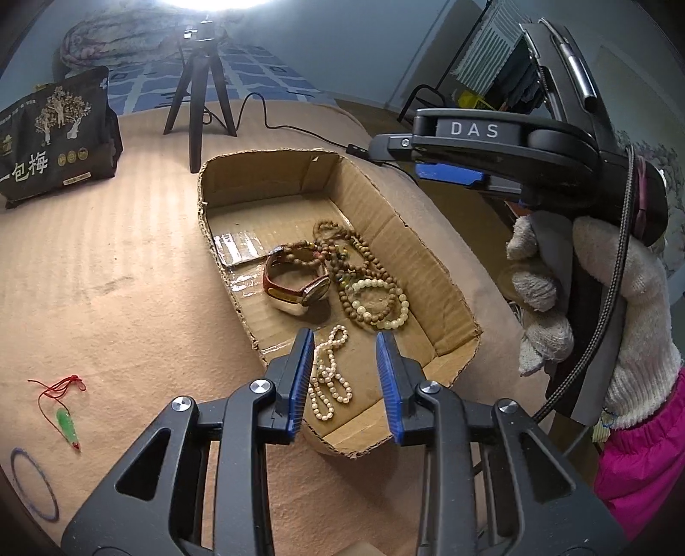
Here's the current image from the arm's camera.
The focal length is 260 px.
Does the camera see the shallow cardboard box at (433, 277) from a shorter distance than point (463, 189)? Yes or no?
Yes.

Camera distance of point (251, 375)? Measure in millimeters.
180

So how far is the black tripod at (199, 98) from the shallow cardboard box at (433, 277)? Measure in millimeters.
342

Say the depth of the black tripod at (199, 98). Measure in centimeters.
23.8

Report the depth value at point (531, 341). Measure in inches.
4.3

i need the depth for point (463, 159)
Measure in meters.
0.104

